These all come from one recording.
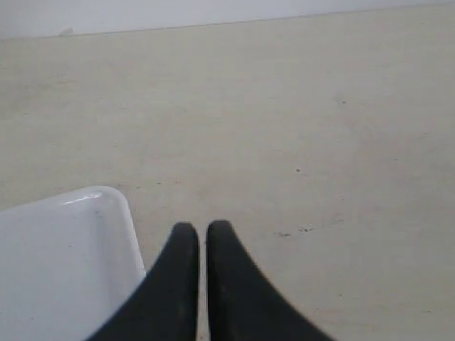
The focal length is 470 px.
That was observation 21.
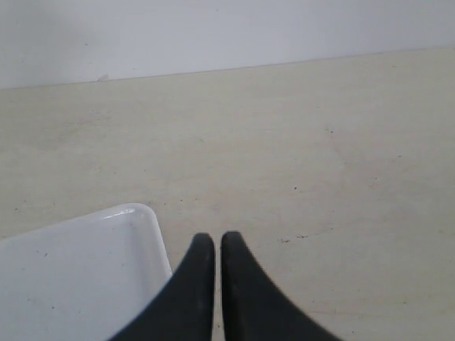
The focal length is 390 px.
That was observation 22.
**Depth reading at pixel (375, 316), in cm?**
Roughly 29.5cm

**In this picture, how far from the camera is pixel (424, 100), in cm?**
Roughly 54.1cm

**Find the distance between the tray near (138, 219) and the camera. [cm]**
Roughly 39.1cm

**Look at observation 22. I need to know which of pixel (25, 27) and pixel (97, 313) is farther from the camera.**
Pixel (25, 27)

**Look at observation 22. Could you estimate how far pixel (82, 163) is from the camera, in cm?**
Roughly 48.8cm

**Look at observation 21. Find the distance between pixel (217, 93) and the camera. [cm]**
Roughly 52.7cm

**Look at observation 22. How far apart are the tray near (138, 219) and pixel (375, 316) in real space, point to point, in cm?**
Roughly 22.8cm

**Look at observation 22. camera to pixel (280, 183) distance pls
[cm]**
Roughly 42.3cm

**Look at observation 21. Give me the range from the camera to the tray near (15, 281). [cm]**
Roughly 34.1cm

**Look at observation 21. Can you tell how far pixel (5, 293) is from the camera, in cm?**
Roughly 33.4cm

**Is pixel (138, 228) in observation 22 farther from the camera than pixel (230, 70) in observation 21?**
No

